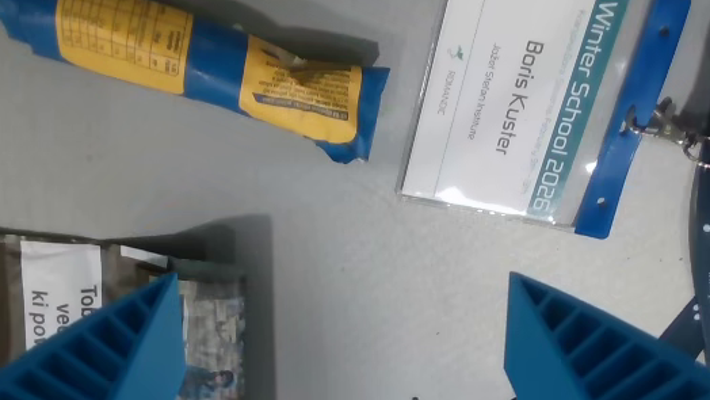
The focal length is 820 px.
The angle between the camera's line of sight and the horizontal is 71°.
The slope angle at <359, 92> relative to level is 32°.
